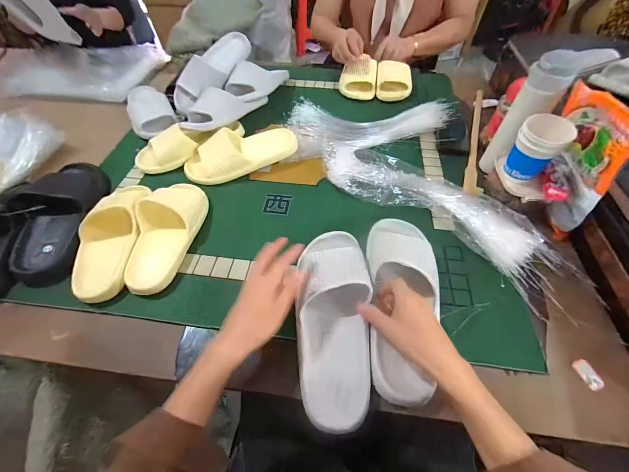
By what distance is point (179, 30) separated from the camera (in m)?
1.03

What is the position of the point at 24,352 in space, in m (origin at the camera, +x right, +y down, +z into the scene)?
(-0.442, 0.178, 0.423)

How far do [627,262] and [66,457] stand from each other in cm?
89.7

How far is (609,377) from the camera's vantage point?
1.253ft

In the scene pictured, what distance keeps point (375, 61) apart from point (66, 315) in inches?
37.53

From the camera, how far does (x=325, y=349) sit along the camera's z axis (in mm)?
377

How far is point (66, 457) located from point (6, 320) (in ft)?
0.75

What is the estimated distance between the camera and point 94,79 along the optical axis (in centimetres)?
104.1

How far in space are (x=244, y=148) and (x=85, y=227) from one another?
34.2 cm

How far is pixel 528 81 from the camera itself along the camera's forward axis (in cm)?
49.2

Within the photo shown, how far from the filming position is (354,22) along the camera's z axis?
3.116ft

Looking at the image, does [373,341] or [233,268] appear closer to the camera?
[373,341]

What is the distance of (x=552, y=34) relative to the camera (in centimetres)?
142.4

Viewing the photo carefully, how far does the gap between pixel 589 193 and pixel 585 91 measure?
0.530 ft

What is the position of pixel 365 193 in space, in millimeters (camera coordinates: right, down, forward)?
(103, -86, 567)

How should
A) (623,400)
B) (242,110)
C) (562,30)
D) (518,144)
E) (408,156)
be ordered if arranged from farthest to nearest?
(562,30) → (242,110) → (408,156) → (518,144) → (623,400)

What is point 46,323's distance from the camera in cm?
43.2

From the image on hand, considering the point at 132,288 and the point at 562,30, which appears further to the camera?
the point at 562,30

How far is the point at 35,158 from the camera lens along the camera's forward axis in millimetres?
663

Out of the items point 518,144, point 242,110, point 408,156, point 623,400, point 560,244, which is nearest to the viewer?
point 623,400

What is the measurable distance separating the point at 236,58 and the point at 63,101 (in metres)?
0.56

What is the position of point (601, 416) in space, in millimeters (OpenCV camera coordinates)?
(364, 229, 352)

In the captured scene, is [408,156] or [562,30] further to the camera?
[562,30]
